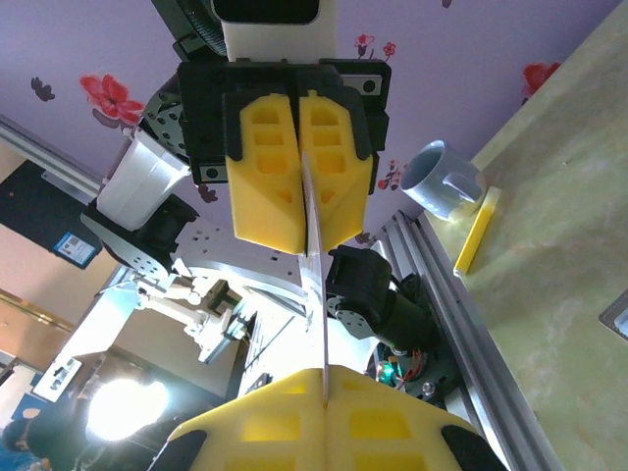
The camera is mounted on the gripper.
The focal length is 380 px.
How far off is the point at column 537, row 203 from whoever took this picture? That's 0.440 meters.
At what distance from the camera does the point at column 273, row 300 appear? Maybe 0.483 meters.
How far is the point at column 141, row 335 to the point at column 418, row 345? The distance is about 3.397 meters.
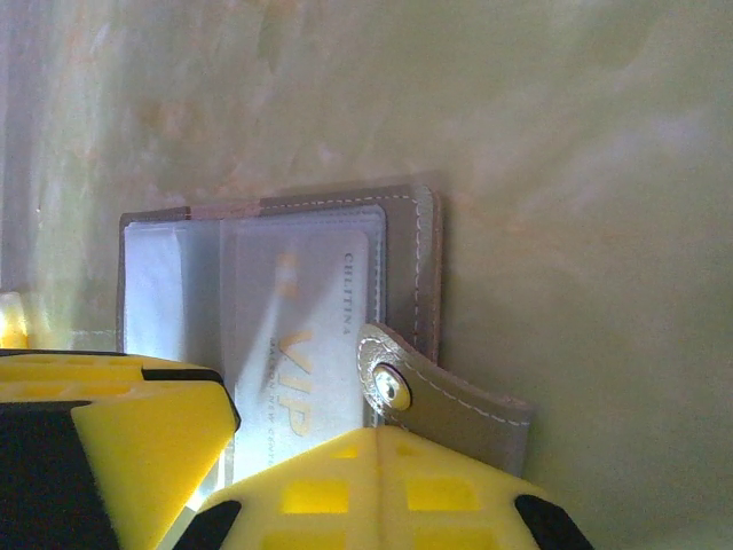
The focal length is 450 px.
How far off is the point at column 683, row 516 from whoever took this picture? That's 0.064 meters.
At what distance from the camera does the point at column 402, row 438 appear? Maybe 0.084 meters.
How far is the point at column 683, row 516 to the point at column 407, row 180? The distance is about 0.075 meters.
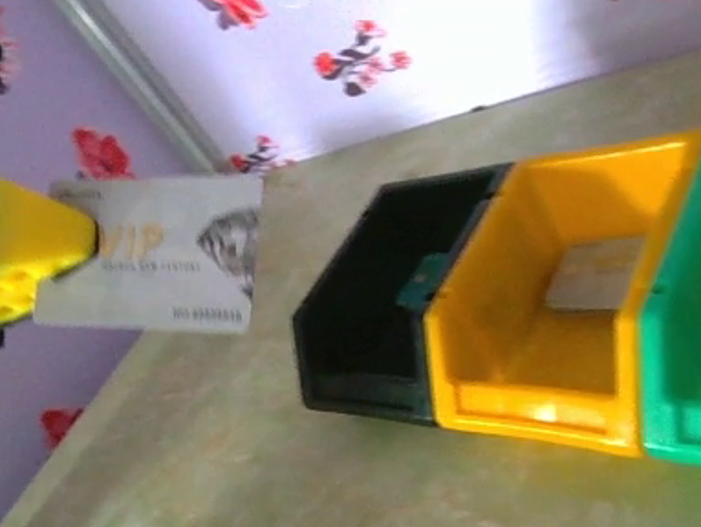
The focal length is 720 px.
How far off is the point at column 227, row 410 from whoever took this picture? That's 0.604 meters.
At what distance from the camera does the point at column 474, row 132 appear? Maybe 0.727 meters.
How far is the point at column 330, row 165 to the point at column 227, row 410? The distance is about 0.370 meters.
